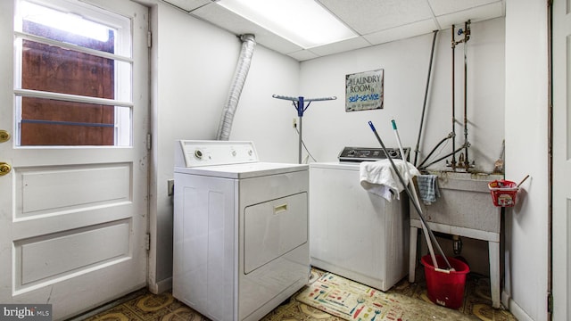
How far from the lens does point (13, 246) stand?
5.06ft

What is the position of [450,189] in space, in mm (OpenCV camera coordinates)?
(1277, 225, 2109)

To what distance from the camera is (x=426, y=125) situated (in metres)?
2.64

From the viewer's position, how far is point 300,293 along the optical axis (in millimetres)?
2131

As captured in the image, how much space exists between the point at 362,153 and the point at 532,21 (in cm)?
157

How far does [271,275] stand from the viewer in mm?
1879

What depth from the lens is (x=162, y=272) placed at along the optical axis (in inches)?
83.4

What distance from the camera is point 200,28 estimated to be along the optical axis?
2.32 m

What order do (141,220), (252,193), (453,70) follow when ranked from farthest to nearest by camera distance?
(453,70) > (141,220) > (252,193)

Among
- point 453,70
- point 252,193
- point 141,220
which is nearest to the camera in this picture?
point 252,193

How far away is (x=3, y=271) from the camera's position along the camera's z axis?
1.50m

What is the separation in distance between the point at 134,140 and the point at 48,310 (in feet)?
3.80

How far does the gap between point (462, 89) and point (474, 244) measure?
1404mm

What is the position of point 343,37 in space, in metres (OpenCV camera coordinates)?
(0.59, -1.26, 2.78)

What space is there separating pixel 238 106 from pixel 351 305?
1998 mm

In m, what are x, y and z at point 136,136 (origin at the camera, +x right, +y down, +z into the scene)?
(-1.11, -0.18, 2.03)

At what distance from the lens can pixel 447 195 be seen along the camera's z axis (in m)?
2.13

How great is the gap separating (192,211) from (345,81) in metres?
2.21

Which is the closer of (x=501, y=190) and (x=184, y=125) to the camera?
(x=501, y=190)

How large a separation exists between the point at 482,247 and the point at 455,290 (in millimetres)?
768

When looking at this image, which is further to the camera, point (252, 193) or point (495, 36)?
point (495, 36)

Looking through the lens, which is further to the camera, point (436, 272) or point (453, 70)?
point (453, 70)

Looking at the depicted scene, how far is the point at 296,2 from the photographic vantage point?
2.16 m
